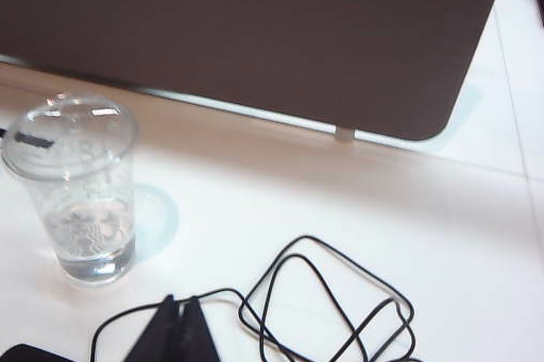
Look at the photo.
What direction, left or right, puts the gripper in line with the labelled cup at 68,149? Left.
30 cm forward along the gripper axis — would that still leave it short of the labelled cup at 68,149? No.
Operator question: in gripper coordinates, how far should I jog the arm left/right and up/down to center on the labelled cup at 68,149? 10.9 cm to the left / 10.8 cm down.
